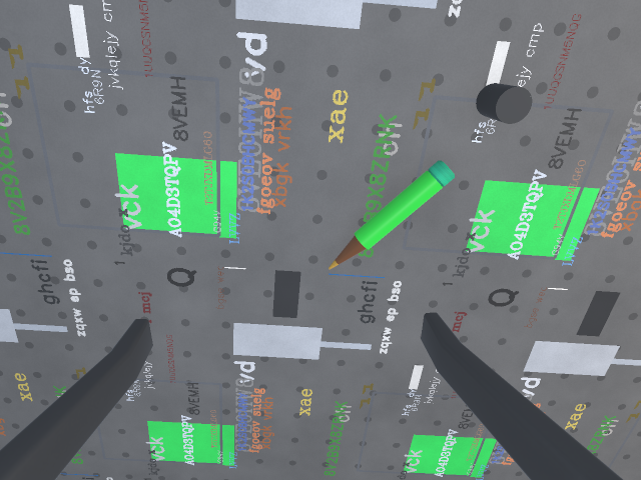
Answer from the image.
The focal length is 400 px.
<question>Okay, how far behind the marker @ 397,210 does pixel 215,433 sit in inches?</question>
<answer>Looks like 3.4 in.</answer>
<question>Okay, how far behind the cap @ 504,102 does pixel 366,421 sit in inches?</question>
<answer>Looks like 4.8 in.</answer>
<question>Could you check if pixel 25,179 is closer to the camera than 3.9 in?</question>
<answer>no</answer>
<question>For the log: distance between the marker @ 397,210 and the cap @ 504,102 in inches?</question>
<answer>Roughly 2.9 in in a straight line.</answer>
